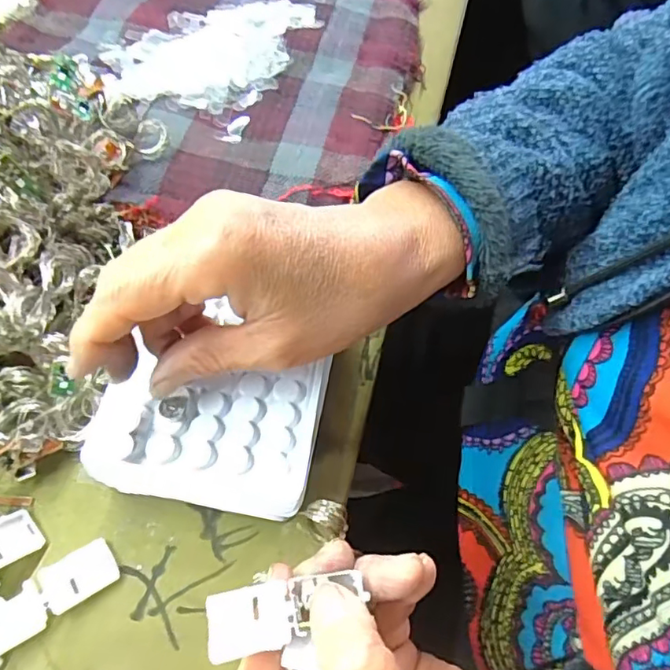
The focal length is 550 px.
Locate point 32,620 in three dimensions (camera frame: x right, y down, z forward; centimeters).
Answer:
(-12.4, 11.6, 22.4)

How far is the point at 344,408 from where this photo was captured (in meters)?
0.282

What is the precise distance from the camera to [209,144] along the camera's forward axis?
1.174ft

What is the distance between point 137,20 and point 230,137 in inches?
5.98

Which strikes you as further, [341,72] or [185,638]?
[341,72]

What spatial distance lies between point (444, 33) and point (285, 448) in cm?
40.1

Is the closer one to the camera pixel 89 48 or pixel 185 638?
pixel 185 638

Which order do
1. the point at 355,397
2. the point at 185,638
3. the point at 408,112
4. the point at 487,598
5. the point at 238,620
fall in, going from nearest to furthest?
the point at 238,620
the point at 185,638
the point at 355,397
the point at 487,598
the point at 408,112

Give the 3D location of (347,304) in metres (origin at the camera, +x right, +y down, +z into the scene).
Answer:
(0.004, -0.011, 0.203)

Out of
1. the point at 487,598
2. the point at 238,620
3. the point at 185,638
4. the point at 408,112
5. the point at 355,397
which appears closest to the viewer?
the point at 238,620

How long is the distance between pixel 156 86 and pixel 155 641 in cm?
33.4

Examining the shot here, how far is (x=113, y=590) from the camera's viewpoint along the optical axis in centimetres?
23.3

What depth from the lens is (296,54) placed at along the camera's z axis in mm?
404

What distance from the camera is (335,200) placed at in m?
0.330

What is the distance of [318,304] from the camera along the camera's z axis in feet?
0.653

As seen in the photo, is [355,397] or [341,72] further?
[341,72]

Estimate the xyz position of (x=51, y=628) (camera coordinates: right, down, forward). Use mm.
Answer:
(-116, 120, 224)

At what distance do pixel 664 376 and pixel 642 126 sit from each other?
12.3 centimetres

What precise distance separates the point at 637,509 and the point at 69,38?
47.3 centimetres

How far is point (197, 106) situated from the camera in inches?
14.61

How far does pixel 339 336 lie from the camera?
21.0 centimetres

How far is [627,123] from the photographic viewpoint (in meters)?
0.279

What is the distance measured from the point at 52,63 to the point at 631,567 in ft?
1.431
